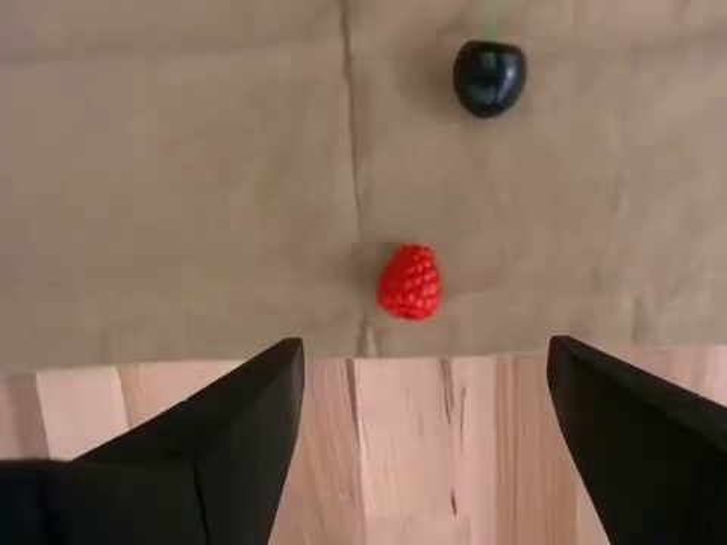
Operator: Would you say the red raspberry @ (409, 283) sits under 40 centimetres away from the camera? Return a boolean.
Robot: true
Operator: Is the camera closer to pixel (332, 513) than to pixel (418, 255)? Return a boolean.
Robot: false
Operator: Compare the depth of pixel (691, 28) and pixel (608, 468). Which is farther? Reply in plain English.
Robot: As for pixel (691, 28) and pixel (608, 468), the farther away is pixel (691, 28).
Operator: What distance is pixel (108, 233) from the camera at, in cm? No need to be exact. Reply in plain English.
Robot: Along the camera's viewing axis, pixel (108, 233) is 19 centimetres out.
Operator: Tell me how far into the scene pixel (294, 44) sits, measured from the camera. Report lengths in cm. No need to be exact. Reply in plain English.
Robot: Relative to the camera, pixel (294, 44) sits at a depth of 18 centimetres.
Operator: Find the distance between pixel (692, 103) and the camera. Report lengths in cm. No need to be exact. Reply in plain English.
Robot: Pixel (692, 103) is at a depth of 17 centimetres.
